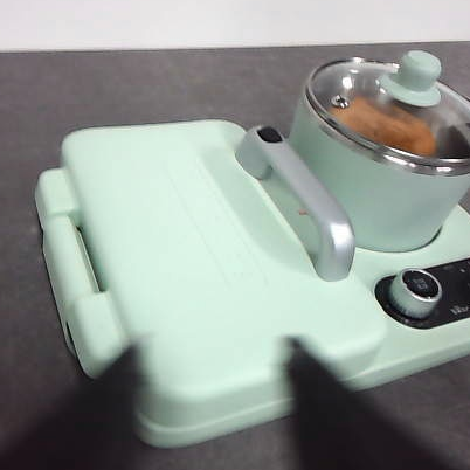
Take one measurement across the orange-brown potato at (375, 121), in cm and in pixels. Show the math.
Actual size ≈ 8.3 cm
Opposite edges: (335, 108), (436, 141)
Apparent size = √((436 − 335)² + (141 − 108)²) = 106 px
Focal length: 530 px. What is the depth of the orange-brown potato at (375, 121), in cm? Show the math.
Distance from the camera = focal length × actual size ÷ apparent size = 530 × 8.3 ÷ 106 = 41.5 cm
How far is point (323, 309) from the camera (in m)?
0.333
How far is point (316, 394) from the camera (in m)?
0.091
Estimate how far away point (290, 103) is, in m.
0.707
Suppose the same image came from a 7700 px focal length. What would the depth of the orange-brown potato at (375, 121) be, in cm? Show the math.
Distance from the camera = focal length × actual size ÷ apparent size = 7700 × 8.3 ÷ 106 = 602.9 cm
